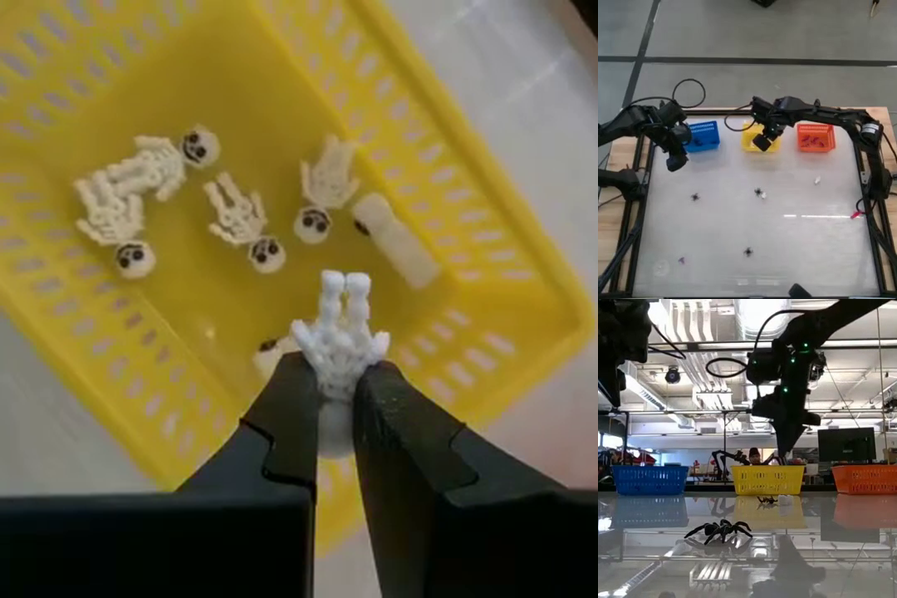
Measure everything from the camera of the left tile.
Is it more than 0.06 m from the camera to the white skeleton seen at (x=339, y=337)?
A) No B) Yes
B)
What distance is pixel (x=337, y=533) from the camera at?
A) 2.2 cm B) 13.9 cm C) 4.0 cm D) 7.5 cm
B)
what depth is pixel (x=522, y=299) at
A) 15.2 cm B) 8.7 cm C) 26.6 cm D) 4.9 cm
A)
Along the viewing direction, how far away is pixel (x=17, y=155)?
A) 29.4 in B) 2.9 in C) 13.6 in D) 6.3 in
D)
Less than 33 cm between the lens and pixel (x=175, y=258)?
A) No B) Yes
B)
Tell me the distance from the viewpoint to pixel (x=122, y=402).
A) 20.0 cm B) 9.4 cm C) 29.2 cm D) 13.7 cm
D)
